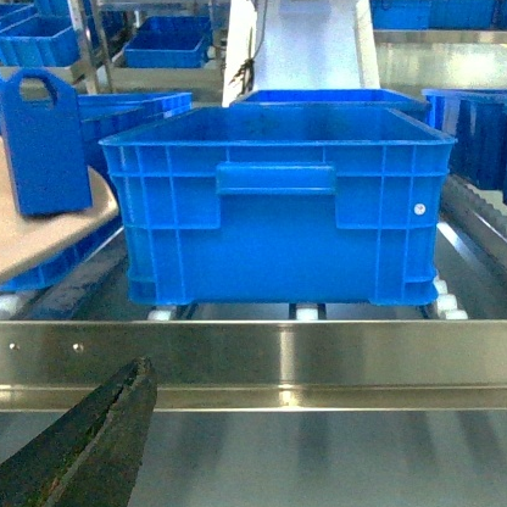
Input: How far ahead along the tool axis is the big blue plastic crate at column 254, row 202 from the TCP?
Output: 13.5 in
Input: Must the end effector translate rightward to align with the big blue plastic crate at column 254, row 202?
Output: No
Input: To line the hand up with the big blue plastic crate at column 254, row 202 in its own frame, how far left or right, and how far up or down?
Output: 2.5 in to the left / 4.2 in down
